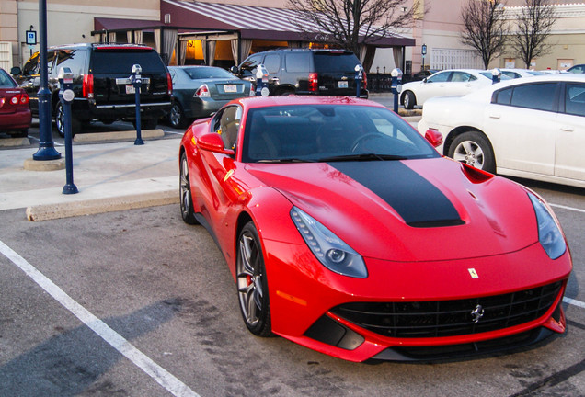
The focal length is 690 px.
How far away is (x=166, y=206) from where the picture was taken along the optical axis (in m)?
7.87

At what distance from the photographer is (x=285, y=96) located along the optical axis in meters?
5.86

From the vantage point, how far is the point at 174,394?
347 cm

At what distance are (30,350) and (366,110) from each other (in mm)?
3103

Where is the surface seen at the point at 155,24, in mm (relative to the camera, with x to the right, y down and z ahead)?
(-6678, -8522, 33719)

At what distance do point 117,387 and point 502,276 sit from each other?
208cm

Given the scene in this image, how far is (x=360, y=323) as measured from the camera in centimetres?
352

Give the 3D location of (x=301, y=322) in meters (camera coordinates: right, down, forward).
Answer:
(0.05, 0.66, 3.66)

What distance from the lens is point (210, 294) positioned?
5.00m

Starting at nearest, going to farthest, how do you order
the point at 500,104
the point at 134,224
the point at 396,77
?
the point at 134,224 < the point at 500,104 < the point at 396,77

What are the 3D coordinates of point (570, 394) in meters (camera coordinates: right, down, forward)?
(1.40, 0.99, 3.48)

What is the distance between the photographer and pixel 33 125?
1678 centimetres

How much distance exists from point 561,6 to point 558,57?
353cm

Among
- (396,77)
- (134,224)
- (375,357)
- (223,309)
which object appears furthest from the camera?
(396,77)

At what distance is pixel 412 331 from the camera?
3.51m

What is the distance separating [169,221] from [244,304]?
9.87 ft

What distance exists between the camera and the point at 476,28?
1912 inches

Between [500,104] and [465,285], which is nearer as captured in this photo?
[465,285]

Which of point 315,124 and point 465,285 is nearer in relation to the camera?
point 465,285

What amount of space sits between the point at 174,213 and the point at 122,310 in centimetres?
293

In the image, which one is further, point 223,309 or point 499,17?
point 499,17

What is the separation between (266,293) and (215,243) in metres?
2.16

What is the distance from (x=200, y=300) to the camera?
4863mm
